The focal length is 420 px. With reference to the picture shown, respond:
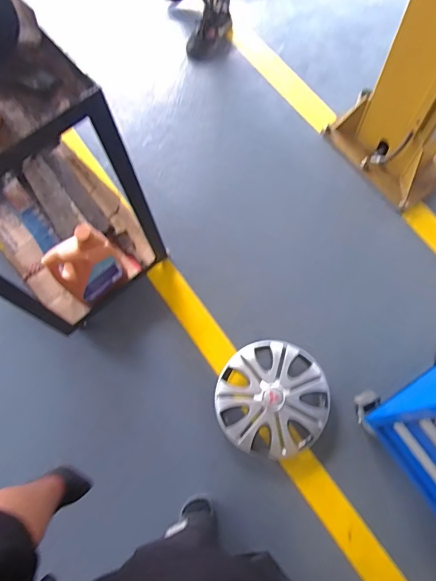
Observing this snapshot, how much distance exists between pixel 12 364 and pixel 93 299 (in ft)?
1.609

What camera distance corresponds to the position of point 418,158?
158.4cm

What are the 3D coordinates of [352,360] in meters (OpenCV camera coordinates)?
(0.523, 0.274, 1.624)

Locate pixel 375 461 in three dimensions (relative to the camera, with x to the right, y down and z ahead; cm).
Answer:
(53.1, 57.7, 138.8)

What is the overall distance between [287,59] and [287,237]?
95.5 centimetres

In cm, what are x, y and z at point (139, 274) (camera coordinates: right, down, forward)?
(-29.0, -5.8, 158.5)

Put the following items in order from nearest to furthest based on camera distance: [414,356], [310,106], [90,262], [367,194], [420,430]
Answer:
[420,430]
[90,262]
[414,356]
[367,194]
[310,106]

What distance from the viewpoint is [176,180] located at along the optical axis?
5.902 feet

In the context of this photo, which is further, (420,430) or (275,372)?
(275,372)

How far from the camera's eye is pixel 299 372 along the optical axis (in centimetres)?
145.3

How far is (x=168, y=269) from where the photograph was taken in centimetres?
164.9

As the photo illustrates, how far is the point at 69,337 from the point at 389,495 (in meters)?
1.247

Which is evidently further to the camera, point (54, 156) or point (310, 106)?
point (310, 106)

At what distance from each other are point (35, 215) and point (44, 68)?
854 mm

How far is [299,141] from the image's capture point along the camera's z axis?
178.7cm

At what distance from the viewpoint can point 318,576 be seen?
1335 mm

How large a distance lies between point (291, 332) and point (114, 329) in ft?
2.348

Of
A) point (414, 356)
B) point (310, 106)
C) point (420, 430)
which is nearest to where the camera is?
point (420, 430)

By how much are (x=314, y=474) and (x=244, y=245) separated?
37.05 inches

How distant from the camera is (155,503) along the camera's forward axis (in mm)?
1403

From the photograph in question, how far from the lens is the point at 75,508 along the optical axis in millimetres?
1449

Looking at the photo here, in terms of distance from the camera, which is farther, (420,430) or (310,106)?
(310,106)

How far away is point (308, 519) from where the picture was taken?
1.352 meters
